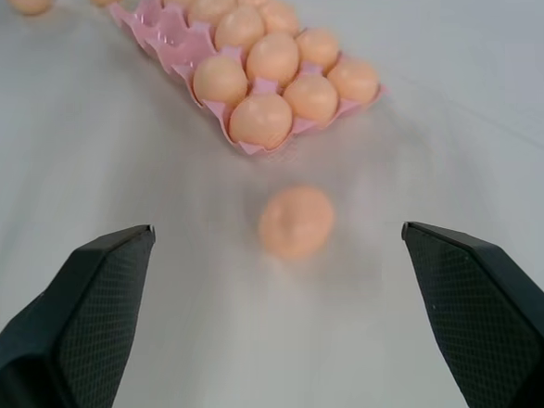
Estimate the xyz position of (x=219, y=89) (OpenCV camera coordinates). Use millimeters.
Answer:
(-37, -80, 254)

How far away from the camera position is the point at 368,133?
300 millimetres

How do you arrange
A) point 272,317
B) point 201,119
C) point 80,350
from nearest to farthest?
point 80,350 → point 272,317 → point 201,119

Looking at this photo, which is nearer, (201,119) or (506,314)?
(506,314)

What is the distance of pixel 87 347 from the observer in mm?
62

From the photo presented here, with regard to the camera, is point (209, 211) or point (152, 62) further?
point (152, 62)

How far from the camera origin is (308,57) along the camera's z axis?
292 mm

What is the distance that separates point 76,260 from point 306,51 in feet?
0.88

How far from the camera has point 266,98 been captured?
9.71 inches

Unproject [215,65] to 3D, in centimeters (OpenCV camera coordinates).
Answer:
(-4.0, -9.8, 25.7)

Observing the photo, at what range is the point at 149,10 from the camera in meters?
0.34

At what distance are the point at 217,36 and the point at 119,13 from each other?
0.10 metres

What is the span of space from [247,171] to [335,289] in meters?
0.11

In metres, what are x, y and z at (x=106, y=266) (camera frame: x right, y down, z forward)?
(-0.032, 0.012, 0.070)

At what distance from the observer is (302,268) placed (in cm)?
21.7

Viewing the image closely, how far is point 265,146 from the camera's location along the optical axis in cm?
24.2

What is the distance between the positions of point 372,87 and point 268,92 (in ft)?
0.26

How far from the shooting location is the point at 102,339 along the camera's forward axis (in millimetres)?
67

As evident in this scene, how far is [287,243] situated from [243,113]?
3.69 inches

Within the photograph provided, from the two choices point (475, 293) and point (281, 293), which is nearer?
point (475, 293)

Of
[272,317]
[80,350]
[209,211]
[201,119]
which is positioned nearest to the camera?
[80,350]

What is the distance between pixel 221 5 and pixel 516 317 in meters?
0.33

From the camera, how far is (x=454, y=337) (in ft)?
0.26
